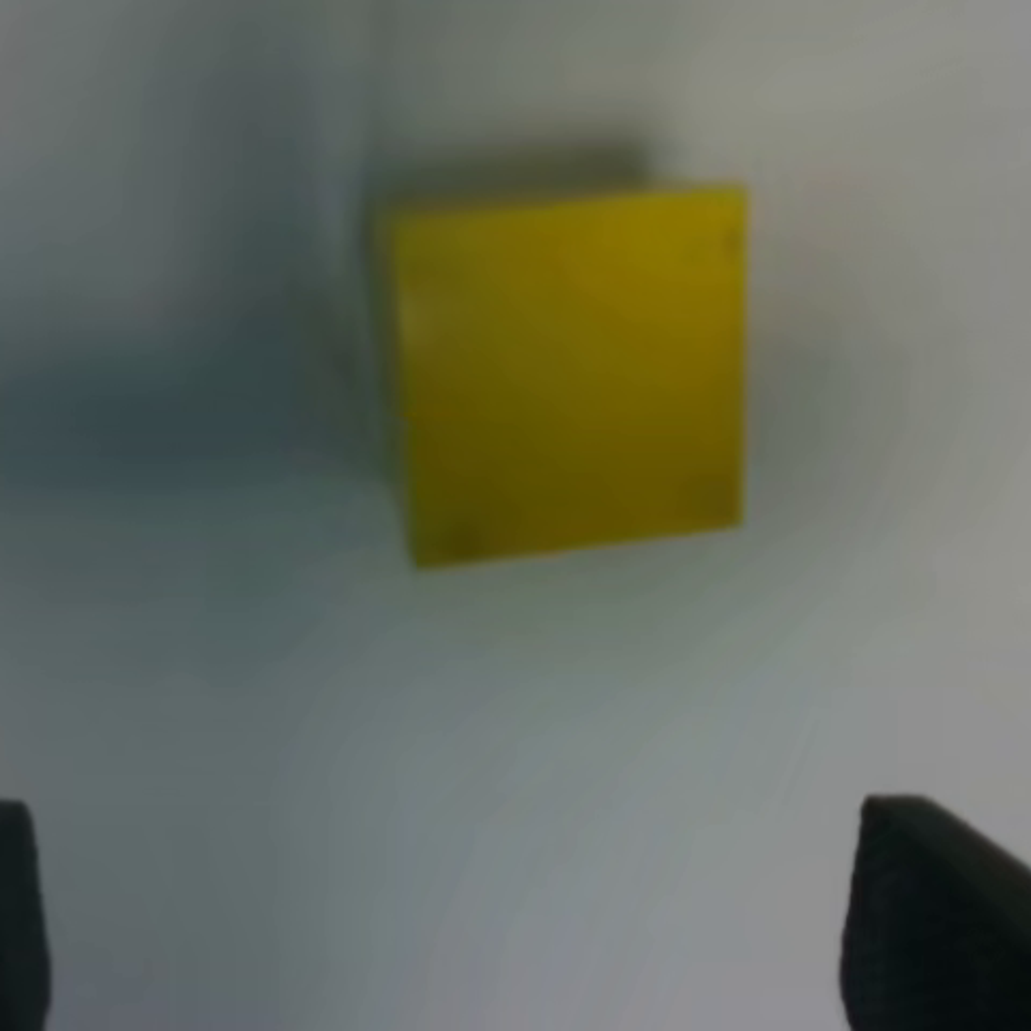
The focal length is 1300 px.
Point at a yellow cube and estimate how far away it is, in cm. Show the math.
Location: (572, 331)
Endpoints: (398, 387), (743, 366)
Span in pixels = sqrt((743 - 398)^2 + (387 - 366)^2) = 346 px
Actual span: about 4.2 cm
Depth = focal length * actual span / span in pixels = 1300 * 4.2 / 346 = 15.8 cm
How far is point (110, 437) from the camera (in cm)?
19.7
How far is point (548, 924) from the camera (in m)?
0.23
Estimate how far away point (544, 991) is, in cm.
22.9
